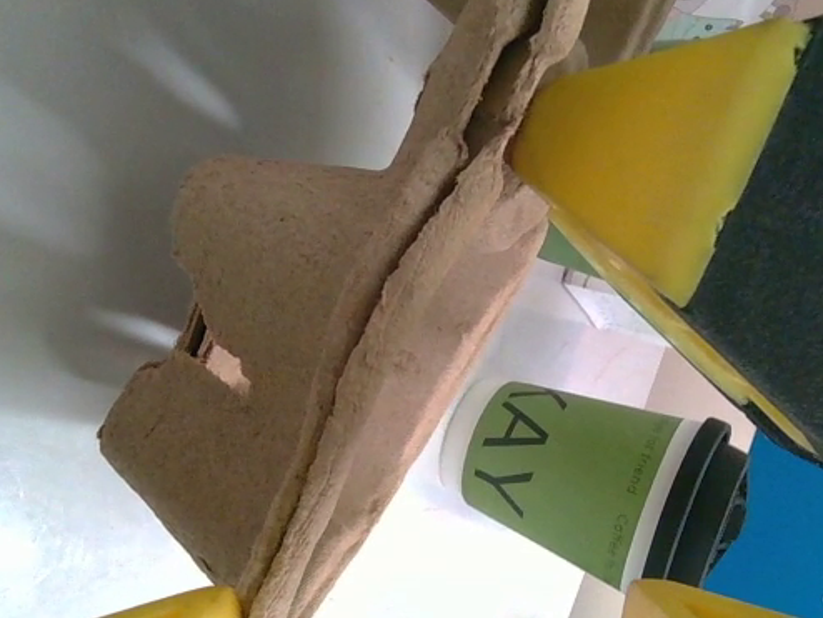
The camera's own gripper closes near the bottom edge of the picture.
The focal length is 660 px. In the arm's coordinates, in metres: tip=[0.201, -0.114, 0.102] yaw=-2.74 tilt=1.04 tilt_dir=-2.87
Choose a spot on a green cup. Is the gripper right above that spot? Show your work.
Green cup: pixel (588, 480)
Where the gripper would land: (54, 428)
Offset right in the picture ≈ 0.154 m
Offset up in the picture ≈ -0.102 m
Picture right, in the arm's axes = (cos(yaw), sin(yaw)) = (cos(-2.74), sin(-2.74)) = (-0.920, -0.391)
Picture up, in the arm's axes = (-sin(yaw), cos(yaw)) = (0.391, -0.920)
Move = offset right × picture right + offset up × picture up = 0.154 × (-0.920, -0.391) + (-0.102) × (0.391, -0.920) = (-0.182, 0.034) m
New position = tip + move = (0.201, -0.114) + (-0.182, 0.034) = (0.019, -0.080) m
Distance to move = √((-0.182)² + 0.034²) = 0.185 m
Lined up (within 0.02 m)? 0.185 ≥ 0.02, so no
